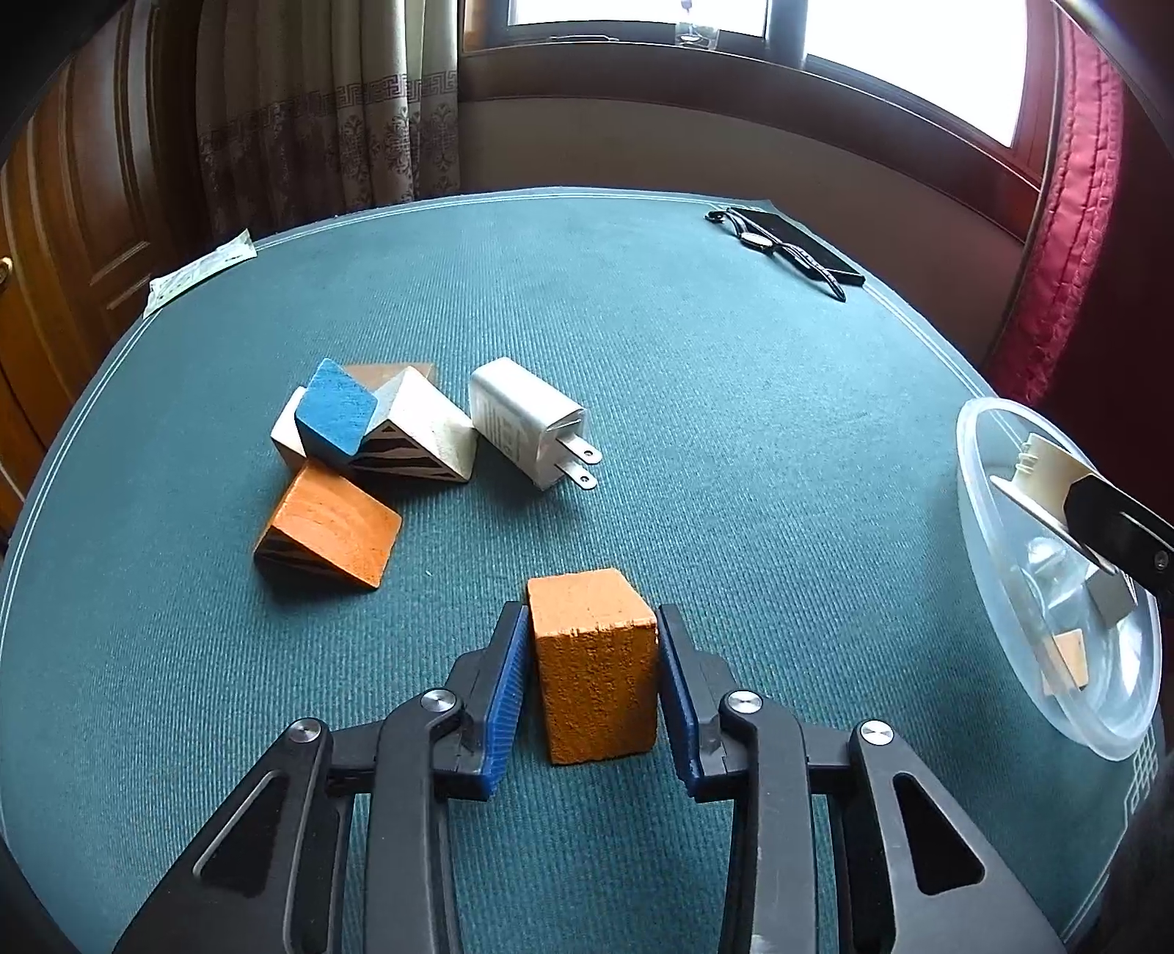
If a printer prints this photo starting from its bottom edge, which of the blue block seen at (336, 423) or the orange block seen at (593, 661) gets printed first?
Answer:
the orange block
Which direction, left or right, is a sideways-moving arm going if it passes over the orange block seen at (593, 661) before the orange wedge seen at (331, 527)?
Answer:
left
If a vertical line swept across the image from left to right, which would it hit last: the orange block seen at (593, 661) or the orange wedge seen at (331, 527)?
Answer:
the orange block
Which side edge of the frame is the blue block seen at (336, 423) closest to: left or right?
Answer:
left
